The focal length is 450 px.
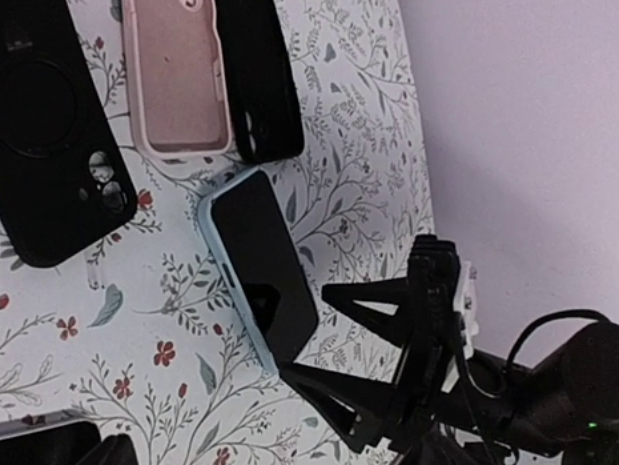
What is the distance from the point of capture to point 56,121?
19.5cm

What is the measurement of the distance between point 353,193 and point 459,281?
26.0cm

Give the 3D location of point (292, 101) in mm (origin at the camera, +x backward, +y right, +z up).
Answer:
(-374, -14, 110)

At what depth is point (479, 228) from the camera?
717 mm

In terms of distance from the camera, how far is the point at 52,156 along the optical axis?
7.59 inches

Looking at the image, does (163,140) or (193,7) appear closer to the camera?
(163,140)

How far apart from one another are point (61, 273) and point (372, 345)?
367mm

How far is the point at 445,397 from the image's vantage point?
0.869 feet

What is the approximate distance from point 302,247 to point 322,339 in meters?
0.09

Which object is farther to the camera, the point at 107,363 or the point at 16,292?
the point at 107,363

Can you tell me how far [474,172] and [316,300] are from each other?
43.4cm

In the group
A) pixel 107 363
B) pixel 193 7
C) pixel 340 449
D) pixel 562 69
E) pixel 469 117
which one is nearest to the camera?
pixel 107 363

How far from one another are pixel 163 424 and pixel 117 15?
25.3 centimetres

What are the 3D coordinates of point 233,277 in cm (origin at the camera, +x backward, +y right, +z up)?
(-30.1, -5.1, -3.0)

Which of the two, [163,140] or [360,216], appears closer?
[163,140]

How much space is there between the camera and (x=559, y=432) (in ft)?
0.71

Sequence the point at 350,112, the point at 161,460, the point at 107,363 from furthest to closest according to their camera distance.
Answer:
the point at 350,112
the point at 161,460
the point at 107,363

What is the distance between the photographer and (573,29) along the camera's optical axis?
585 mm

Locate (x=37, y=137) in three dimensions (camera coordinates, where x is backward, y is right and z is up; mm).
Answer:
(-186, -128, 45)

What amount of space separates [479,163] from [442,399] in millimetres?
525

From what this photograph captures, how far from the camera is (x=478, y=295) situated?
2.411 feet

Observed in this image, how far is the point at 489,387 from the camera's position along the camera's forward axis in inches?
10.42

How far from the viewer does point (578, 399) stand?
0.20 meters
